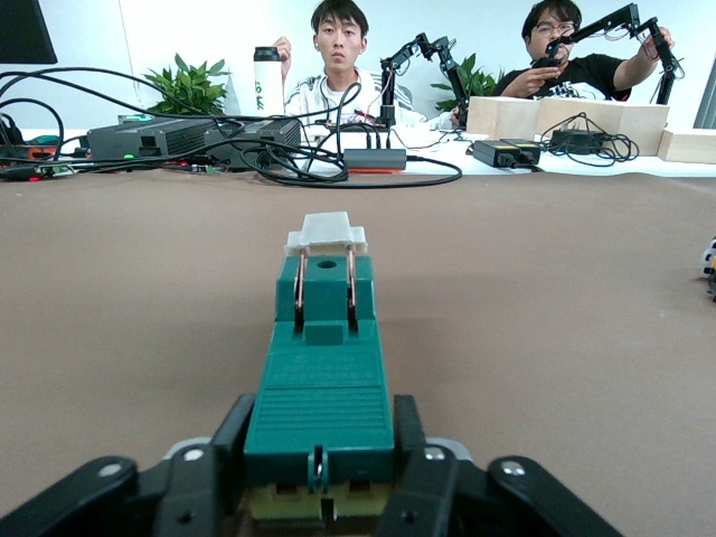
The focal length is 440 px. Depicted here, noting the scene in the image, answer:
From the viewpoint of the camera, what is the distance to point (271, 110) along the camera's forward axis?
1.117 meters

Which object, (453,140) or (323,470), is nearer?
(323,470)

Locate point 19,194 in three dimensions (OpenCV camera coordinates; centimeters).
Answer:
(-40.2, -9.3, 50.5)

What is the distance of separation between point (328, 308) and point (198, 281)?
147 millimetres

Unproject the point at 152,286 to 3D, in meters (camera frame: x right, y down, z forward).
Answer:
(-0.136, 0.009, 0.281)

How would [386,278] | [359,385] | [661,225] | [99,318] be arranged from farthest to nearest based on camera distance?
[661,225] → [386,278] → [99,318] → [359,385]

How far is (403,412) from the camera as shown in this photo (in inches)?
5.64

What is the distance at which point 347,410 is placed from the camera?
133 mm

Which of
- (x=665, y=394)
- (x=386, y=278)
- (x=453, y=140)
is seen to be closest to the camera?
(x=665, y=394)

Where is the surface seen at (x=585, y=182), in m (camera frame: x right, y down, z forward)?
(0.294, -0.119, 0.565)

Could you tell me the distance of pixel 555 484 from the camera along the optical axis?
4.00 inches

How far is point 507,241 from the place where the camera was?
363 mm

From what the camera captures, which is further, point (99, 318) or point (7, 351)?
point (99, 318)

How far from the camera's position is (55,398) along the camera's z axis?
0.182 meters

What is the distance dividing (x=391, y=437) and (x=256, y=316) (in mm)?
144

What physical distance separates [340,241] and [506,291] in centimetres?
13.1

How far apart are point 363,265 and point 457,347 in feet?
0.224

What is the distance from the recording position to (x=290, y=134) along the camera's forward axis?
70.2cm

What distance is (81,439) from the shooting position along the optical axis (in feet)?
0.531

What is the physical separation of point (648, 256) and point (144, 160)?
1.989ft

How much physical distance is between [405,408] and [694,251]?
32.6cm

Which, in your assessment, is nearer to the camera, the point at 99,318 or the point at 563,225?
the point at 99,318

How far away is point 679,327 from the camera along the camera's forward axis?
23.7 cm
